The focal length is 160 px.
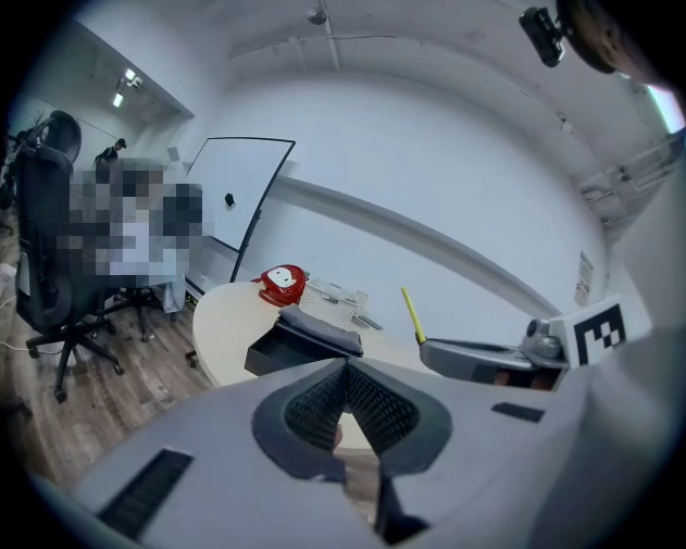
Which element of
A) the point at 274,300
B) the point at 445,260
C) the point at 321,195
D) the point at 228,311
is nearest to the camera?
the point at 228,311

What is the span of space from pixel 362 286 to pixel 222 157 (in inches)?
65.98

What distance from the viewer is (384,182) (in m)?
1.019

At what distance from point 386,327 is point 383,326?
25mm

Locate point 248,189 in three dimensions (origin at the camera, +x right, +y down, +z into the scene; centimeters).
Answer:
(-68.7, -61.8, 101.7)

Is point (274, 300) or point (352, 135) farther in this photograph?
point (352, 135)

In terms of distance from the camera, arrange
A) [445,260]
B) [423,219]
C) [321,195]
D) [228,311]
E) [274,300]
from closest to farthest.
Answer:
[228,311] → [274,300] → [423,219] → [445,260] → [321,195]

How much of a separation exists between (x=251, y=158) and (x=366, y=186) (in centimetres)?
93.4

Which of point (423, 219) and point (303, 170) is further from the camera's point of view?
point (303, 170)

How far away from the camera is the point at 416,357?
739mm

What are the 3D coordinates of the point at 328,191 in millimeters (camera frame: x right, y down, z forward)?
(-104, -609, 1128)

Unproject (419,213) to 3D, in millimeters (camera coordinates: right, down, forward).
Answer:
(499, -400, 983)

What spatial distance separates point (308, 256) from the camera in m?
1.232

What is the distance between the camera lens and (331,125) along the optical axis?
1.084m

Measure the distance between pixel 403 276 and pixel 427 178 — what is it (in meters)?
0.717

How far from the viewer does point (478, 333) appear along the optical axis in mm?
1016

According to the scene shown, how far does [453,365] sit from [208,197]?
1740 millimetres

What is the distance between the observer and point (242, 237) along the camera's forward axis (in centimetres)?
101.1

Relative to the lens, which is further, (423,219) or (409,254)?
(409,254)

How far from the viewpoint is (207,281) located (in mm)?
1408

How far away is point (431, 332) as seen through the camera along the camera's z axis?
1079 mm

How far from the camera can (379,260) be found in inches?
45.08

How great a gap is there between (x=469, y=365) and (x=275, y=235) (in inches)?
55.23
